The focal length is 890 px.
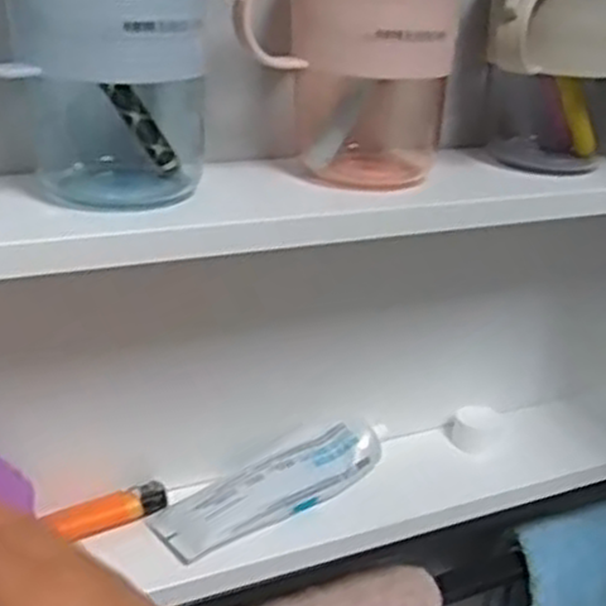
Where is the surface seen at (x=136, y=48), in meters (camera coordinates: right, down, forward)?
(-0.067, -0.104, 0.383)

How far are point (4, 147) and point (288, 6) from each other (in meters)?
0.15

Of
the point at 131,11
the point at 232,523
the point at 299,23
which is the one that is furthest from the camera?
the point at 232,523

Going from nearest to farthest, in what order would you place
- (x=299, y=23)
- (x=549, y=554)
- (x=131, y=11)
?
(x=131, y=11)
(x=299, y=23)
(x=549, y=554)

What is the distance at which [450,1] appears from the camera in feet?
1.42

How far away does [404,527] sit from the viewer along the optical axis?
0.53 meters

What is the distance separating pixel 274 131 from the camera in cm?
50.3

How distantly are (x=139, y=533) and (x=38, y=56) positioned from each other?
0.869 ft

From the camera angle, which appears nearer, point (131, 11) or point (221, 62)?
point (131, 11)

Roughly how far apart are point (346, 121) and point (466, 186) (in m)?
0.08

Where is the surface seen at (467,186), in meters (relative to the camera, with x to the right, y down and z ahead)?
(0.091, -0.064, 0.491)

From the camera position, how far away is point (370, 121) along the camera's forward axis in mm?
523

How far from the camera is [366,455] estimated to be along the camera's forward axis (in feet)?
1.81

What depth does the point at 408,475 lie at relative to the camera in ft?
1.99

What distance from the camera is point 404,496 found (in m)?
0.60

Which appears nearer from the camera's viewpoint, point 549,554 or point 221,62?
point 221,62

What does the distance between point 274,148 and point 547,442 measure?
274mm

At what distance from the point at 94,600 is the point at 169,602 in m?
0.11

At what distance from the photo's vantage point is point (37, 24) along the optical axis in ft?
1.24

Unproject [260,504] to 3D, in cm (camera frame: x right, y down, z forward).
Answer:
(-2.4, 11.6, 51.1)

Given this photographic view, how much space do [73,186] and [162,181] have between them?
1.68 inches

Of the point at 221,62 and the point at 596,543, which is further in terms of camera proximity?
the point at 596,543

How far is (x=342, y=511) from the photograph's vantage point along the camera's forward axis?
1.975ft
